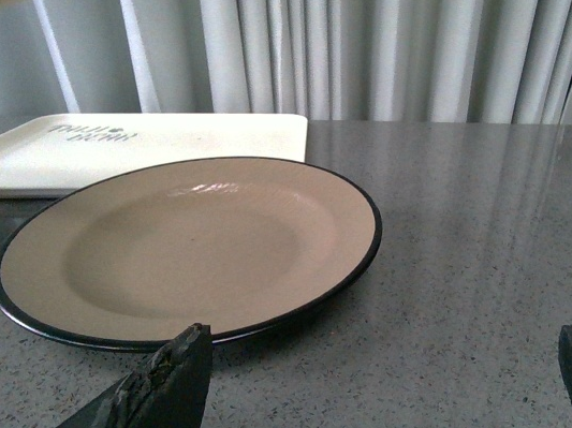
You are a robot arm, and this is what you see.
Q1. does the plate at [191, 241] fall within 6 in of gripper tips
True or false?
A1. False

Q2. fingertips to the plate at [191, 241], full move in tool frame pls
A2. Left 4.7 in / down 3.4 in / forward 7.6 in

